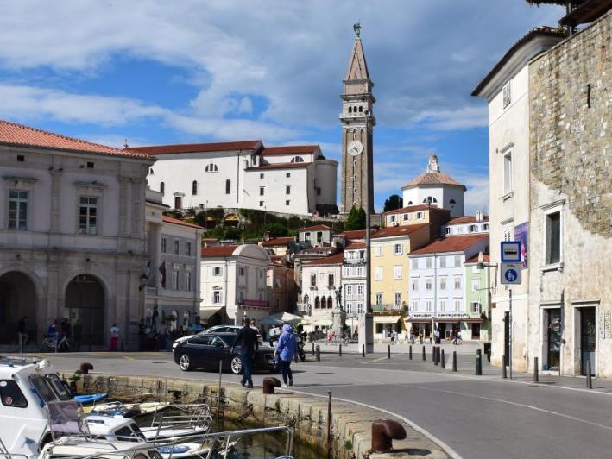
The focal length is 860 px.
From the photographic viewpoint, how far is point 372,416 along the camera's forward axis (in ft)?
55.5

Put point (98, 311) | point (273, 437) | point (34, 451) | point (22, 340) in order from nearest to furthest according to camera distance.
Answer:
point (34, 451), point (273, 437), point (22, 340), point (98, 311)

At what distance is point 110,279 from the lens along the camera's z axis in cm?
4880

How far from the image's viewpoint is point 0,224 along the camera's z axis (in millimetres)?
46912

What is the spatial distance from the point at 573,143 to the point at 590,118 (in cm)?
115

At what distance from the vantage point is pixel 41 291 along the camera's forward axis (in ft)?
155

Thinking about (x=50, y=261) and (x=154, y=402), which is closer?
(x=154, y=402)

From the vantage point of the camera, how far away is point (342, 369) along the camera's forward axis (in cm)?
3304

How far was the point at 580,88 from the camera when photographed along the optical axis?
91.8 feet

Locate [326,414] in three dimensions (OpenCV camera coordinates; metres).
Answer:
(0.45, 4.06, 18.66)

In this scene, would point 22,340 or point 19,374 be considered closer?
point 19,374

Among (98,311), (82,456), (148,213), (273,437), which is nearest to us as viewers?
(82,456)

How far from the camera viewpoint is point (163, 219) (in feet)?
225

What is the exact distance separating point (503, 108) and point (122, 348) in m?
25.3

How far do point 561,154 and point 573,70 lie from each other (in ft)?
9.07

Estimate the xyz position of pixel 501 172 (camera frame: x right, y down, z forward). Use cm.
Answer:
(801, -229, 3529)

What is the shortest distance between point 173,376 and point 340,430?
12.8 m

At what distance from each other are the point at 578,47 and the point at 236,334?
51.4 feet

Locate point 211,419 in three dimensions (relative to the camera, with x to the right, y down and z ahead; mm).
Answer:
(-2113, 4237, 18906)

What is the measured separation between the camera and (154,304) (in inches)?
2545

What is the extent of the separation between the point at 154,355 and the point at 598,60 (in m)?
25.2

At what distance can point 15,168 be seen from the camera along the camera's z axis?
156 feet
